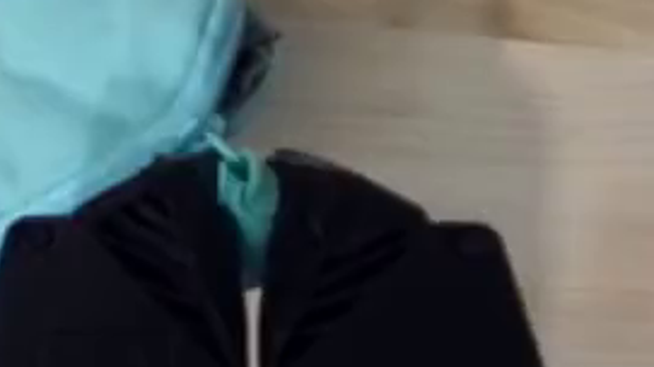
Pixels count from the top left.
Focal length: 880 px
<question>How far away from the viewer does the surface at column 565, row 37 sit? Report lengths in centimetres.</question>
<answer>30.0 centimetres</answer>
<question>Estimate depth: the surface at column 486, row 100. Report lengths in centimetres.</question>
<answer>30.6 centimetres</answer>
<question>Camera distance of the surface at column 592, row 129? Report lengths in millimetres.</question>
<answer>316 millimetres</answer>
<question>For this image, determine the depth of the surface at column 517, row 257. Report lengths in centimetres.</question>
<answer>33.5 centimetres</answer>
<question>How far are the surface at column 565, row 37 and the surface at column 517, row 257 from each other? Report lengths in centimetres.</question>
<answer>8.4 centimetres</answer>
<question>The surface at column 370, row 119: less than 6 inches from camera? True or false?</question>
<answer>false</answer>
